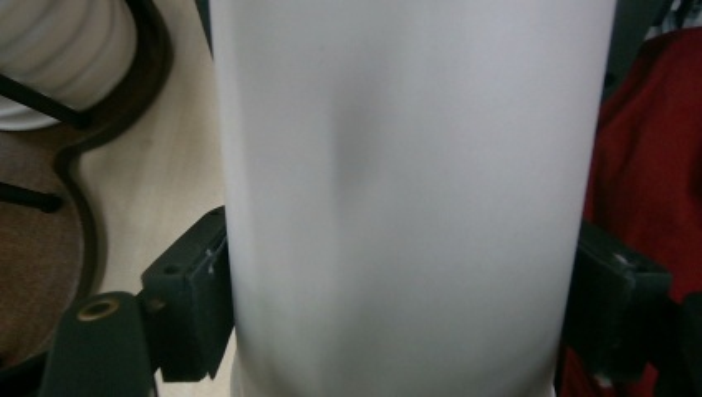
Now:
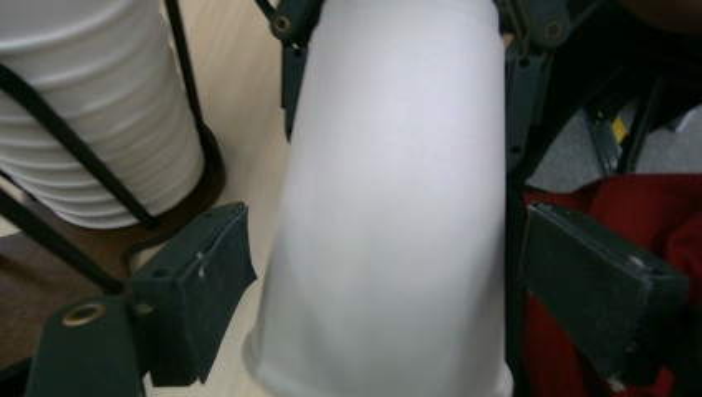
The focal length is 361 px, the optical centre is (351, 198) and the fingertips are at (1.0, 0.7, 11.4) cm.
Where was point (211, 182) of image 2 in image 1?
[151, 58]
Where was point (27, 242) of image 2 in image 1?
out of view
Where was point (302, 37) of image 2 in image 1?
out of view
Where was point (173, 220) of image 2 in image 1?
[108, 116]
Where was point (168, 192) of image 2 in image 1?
[91, 81]
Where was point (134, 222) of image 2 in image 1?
[56, 122]
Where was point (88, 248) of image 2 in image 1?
[9, 155]
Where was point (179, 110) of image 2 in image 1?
out of view
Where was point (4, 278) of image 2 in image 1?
out of view
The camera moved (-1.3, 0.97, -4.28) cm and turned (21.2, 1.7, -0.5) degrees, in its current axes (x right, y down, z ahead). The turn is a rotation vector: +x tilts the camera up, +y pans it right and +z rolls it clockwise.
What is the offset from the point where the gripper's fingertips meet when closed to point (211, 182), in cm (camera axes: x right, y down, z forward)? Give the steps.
Same point in image 1: (151, 58)
Lens distortion: small
With the camera's turn undone = (151, 58) rotated by (-21.2, -1.7, 0.5) degrees = (152, 195)
Parallax in x = 152 − 211 = -59 px
Pixels from centre = 152 − 351 = -199 px
Depth = (focal length × move right − pixels from centre × move ahead) ÷ parallax = (361 × (-1.3) − (-199) × (-4.28)) ÷ (-59) = (-469.3 − 851.72) ÷ (-59) = -1321.02 ÷ (-59) = 22.4 cm
Right of the camera = (x − centre x) × depth ÷ focal length = (211 − 351) × 22.4 ÷ 361 = -8.7 cm
Down from the camera = (y − centre y) × depth ÷ focal length = (182 − 198) × 22.4 ÷ 361 = -1.0 cm
From the fingertips = (right, down, depth) − fingertips = (-8.7, -1.0, 22.4) − (1.0, 0.7, 11.4) = (-9.7, -1.7, 11.0) cm
Is that point where the fingertips would close? no
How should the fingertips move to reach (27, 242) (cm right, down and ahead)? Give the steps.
Same point in image 1: out of view, so can't triangulate
Depth by eye ≈ 18.5 cm
Right of the camera ≈ -16.8 cm
Down from the camera ≈ 2.3 cm
From the fingertips = (right, down, depth) − fingertips = (-16.8, 2.3, 18.5) − (1.0, 0.7, 11.4) = (-17.8, 1.6, 7.1) cm
Is that point where the fingertips would close? no
